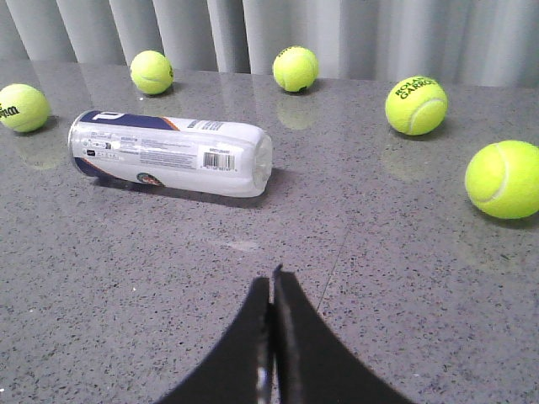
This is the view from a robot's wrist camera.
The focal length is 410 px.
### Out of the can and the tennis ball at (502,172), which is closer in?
the tennis ball

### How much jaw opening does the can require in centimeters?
6.8 cm

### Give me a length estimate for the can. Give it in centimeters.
20.3 cm

